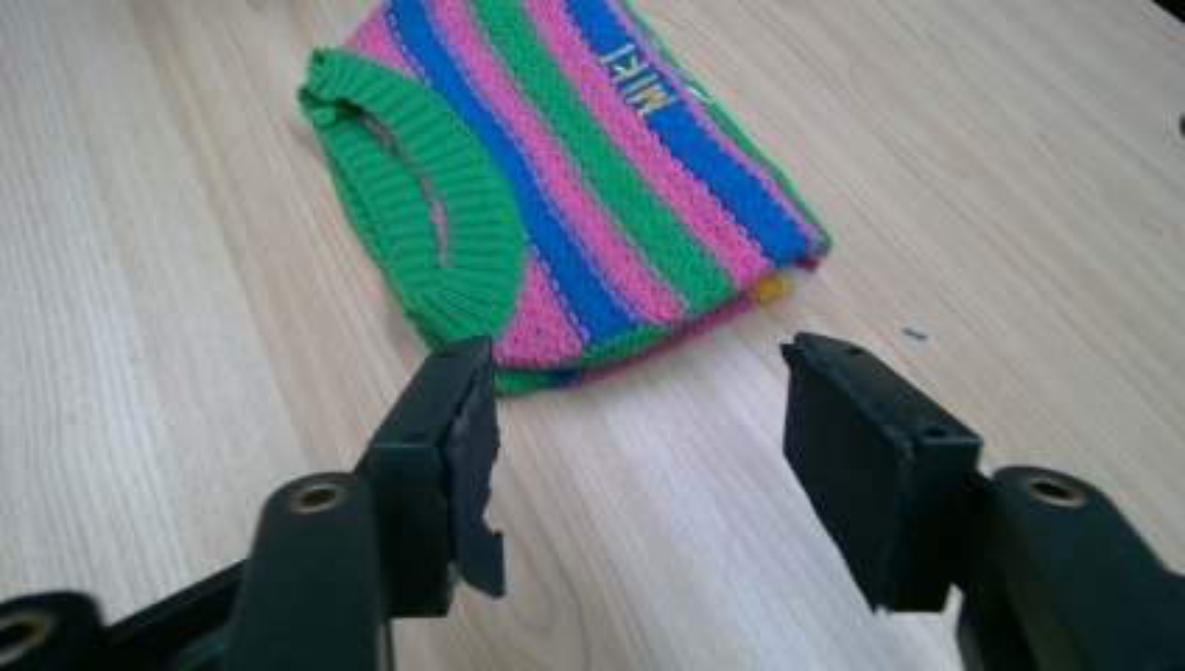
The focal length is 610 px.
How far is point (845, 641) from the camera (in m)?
0.157
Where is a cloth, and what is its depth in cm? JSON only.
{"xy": [577, 216], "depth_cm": 18.3}
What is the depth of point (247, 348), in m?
0.169
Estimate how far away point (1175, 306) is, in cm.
24.0
